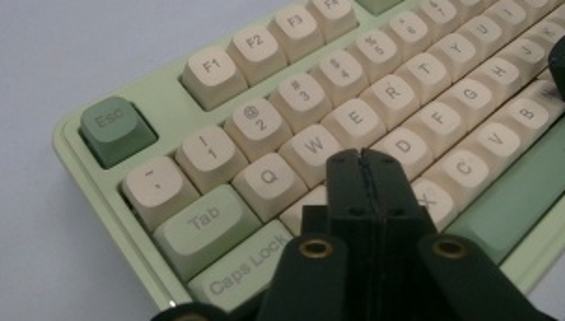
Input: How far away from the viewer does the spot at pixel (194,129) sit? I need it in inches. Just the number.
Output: 5.6
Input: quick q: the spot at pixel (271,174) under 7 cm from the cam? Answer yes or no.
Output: no
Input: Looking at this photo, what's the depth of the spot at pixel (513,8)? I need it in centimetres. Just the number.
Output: 17.3
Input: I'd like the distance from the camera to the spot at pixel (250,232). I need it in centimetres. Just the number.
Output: 12.4
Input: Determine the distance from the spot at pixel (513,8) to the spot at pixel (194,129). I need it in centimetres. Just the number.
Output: 14.9
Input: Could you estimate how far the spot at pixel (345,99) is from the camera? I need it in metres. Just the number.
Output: 0.148
